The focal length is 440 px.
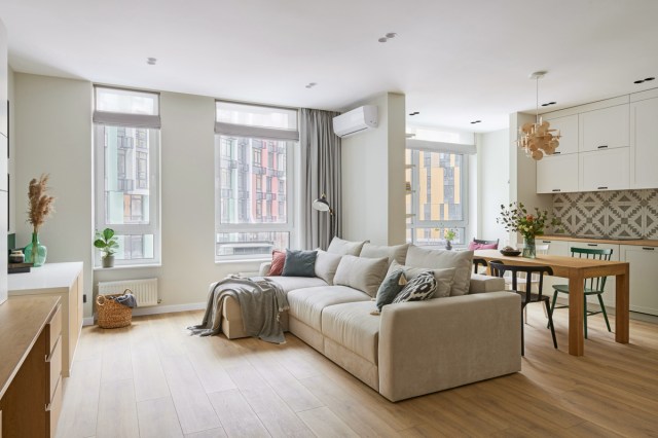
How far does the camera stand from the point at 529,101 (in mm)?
5602

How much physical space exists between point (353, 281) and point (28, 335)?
9.52 feet

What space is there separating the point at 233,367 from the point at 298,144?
3.41 meters

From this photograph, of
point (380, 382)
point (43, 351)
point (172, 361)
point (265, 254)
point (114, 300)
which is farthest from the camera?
point (265, 254)

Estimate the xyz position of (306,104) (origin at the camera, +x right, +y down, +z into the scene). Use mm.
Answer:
(-293, -1520, 5770)

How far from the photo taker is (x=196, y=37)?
3.58 meters

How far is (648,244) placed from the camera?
4840 mm

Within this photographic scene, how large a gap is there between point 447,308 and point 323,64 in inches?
103

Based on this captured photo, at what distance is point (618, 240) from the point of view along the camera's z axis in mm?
5258

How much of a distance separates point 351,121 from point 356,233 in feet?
4.85

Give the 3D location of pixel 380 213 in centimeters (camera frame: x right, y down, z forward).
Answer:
(64, -7, 532)

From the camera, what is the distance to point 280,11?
314 cm

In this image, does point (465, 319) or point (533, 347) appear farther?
point (533, 347)

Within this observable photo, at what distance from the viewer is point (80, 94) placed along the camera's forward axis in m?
4.72

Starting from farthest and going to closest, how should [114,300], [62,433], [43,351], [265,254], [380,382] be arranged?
[265,254] > [114,300] > [380,382] > [62,433] > [43,351]

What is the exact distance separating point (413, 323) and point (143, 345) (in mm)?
2576

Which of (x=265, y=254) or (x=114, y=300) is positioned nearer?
(x=114, y=300)

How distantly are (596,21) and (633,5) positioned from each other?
27cm

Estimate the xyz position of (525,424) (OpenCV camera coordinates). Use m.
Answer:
(1.12, 1.17, 2.47)

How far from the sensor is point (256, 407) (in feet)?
8.94

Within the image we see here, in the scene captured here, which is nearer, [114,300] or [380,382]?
[380,382]

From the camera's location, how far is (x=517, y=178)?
6.23m

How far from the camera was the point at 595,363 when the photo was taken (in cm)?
349
